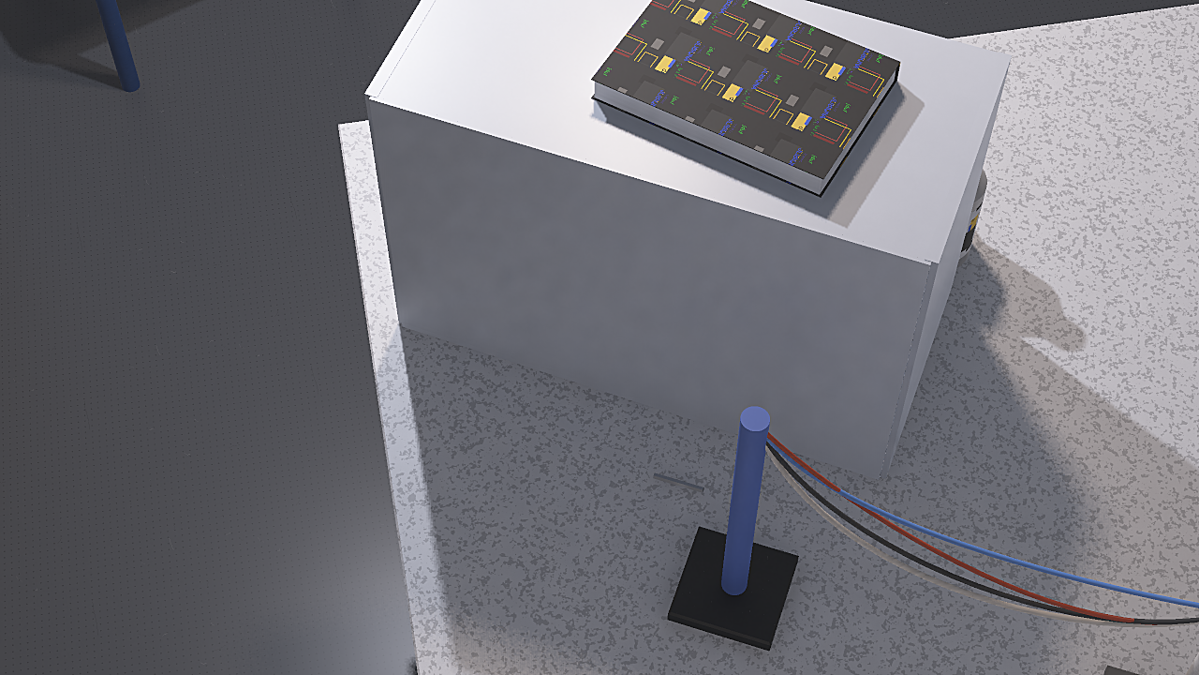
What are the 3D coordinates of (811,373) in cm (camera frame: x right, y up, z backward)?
(18.3, -3.1, -164.4)

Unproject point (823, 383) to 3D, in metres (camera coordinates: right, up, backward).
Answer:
(0.195, -0.040, -1.649)

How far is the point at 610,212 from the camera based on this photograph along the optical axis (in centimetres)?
156.7

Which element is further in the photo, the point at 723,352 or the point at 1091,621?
the point at 723,352

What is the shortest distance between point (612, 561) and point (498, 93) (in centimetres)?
42.9

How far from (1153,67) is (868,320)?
66.3 centimetres

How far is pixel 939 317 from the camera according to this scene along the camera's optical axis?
1810 mm

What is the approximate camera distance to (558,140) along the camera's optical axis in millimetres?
1541

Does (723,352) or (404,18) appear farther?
(404,18)

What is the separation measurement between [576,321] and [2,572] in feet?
3.543

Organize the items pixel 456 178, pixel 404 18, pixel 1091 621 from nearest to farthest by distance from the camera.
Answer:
1. pixel 1091 621
2. pixel 456 178
3. pixel 404 18

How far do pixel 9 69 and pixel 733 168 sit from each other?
5.745 ft

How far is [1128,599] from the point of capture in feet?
5.479

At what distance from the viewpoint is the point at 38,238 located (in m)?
2.739

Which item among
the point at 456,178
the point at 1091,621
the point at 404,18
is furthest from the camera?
the point at 404,18

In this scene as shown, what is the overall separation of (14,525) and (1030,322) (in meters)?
1.361

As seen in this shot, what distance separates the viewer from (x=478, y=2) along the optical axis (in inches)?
64.14

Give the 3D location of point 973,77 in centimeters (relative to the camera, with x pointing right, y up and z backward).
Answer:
(31.1, 21.6, -158.1)

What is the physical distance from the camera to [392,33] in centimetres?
296.9

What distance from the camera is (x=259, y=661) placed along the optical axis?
236.2cm

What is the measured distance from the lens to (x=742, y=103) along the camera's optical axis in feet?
5.028

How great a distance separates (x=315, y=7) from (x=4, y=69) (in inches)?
19.12

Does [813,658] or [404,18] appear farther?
[404,18]
